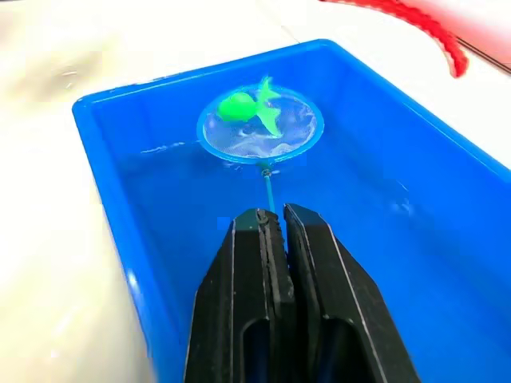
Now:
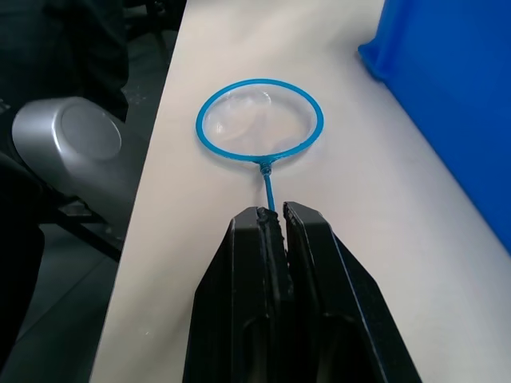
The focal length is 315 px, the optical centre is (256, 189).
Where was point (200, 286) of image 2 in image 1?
on the gripper
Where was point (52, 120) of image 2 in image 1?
out of view
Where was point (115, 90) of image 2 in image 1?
out of view
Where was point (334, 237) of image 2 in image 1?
on the gripper
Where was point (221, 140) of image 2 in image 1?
moved
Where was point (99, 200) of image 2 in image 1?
out of view
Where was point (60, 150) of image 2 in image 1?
out of view
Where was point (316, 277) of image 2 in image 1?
on the gripper
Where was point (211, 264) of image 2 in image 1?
on the gripper
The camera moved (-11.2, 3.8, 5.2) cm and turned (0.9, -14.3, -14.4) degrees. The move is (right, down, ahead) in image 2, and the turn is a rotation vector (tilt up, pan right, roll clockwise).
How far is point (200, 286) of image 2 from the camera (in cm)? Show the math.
Match in image 1: it moves with the camera, so can't triangulate
Estimated depth ≈ 6.5 cm
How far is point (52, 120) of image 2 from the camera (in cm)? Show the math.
Match in image 1: out of view, so can't triangulate
Estimated depth ≈ 26.4 cm
